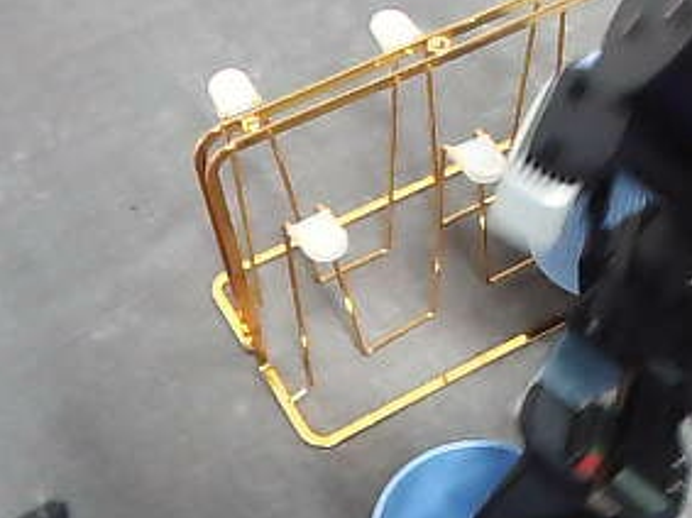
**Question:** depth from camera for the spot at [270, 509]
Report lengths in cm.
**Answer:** 54.8 cm

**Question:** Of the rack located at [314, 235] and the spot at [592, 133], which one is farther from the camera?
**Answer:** the rack located at [314, 235]

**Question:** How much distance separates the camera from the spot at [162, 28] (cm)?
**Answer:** 77.6 cm

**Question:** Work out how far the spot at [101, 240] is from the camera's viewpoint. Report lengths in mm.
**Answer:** 665 mm

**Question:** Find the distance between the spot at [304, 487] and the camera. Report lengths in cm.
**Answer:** 55.4 cm

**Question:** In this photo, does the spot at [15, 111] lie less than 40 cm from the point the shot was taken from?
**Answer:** no

